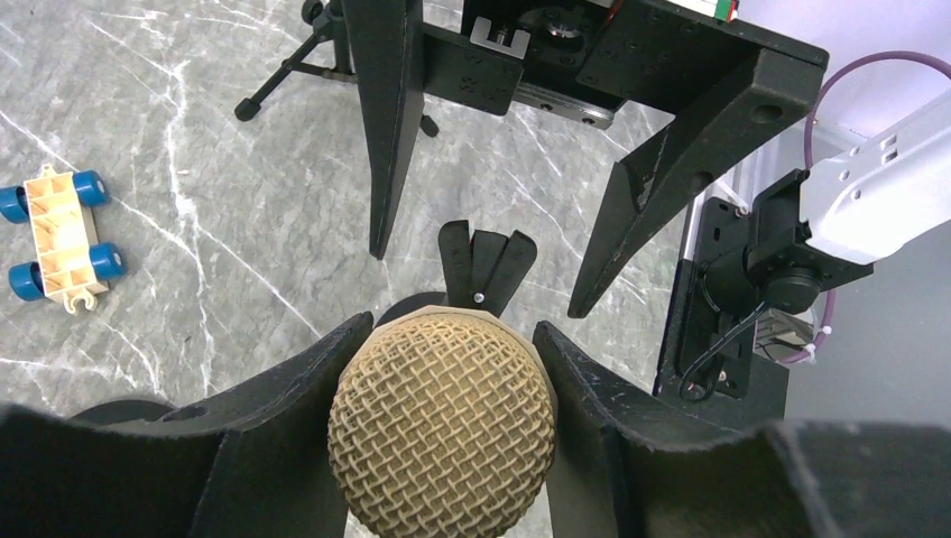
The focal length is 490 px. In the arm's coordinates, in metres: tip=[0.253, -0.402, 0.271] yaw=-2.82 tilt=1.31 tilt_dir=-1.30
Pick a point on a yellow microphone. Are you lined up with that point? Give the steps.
Yellow microphone: at (441, 436)
Where the gripper would land if lowered vertically: (404, 423)
Gap right in the picture ≈ -0.009 m, after correcting for the viewing angle (in raw pixels, the point is right of the landing spot)
Gap up in the picture ≈ -0.036 m
Picture right, in the arm's axes = (cos(yaw), sin(yaw)) = (cos(-2.82), sin(-2.82)) = (-0.949, -0.316)
Picture up, in the arm's axes = (-sin(yaw), cos(yaw)) = (0.316, -0.949)
Move = gap right · picture right + gap up · picture up = -0.009 · (-0.949, -0.316) + (-0.036) · (0.316, -0.949) = (-0.003, 0.037) m
Target = tip + move = (0.253, -0.402) + (-0.003, 0.037) = (0.250, -0.365) m
Distance to move = √((-0.003)² + 0.037²) = 0.037 m
Lined up (within 0.02 m)? 0.037 ≥ 0.02, so no
